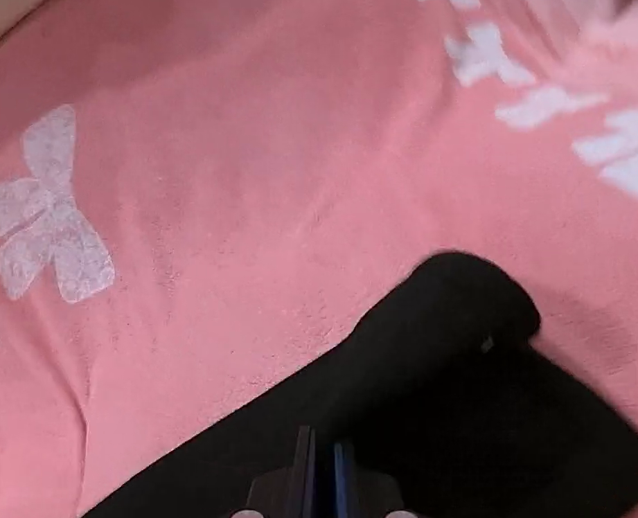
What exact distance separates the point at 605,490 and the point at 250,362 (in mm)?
233

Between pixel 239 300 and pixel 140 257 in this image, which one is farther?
pixel 140 257

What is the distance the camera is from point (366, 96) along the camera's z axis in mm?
440

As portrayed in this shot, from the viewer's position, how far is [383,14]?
446mm

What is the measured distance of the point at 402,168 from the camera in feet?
1.211

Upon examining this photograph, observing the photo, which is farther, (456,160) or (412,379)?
(456,160)

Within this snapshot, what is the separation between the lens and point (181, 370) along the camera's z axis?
337 millimetres

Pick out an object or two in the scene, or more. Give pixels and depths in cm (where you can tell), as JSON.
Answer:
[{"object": "pants", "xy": [467, 403]}, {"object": "pink blanket", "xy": [259, 154], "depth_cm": 45.0}]

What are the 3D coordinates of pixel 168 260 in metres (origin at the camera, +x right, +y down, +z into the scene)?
(-0.164, -0.002, 0.447)

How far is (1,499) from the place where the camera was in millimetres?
393

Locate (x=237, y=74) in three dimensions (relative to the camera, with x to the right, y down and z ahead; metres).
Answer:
(-0.096, -0.223, 0.469)

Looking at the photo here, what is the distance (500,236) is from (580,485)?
0.147 metres

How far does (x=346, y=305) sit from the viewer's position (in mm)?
270

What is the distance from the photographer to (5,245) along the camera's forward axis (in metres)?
0.509

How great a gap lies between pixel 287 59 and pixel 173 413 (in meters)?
0.395

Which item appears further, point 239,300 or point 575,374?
point 239,300

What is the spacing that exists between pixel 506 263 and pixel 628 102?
0.205 metres

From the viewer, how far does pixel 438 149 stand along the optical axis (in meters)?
0.360
